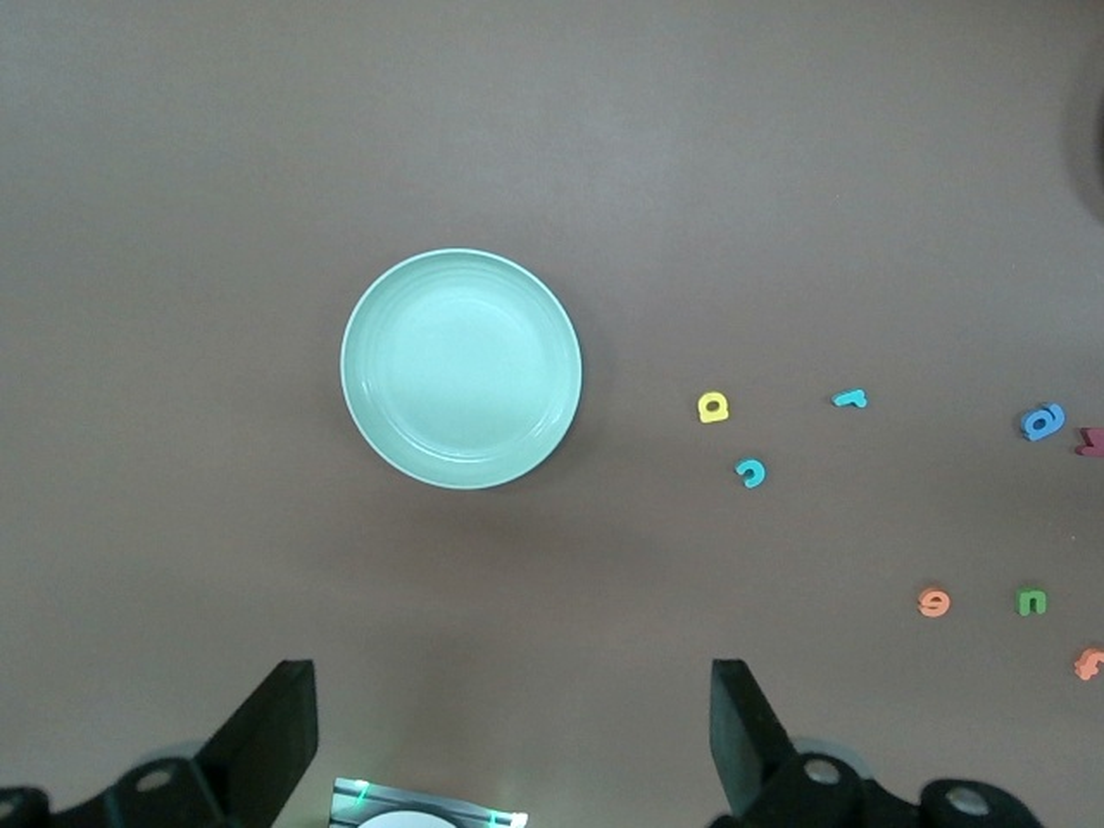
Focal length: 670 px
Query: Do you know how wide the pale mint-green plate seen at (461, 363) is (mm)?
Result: 196
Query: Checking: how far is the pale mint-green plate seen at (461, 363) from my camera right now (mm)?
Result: 565
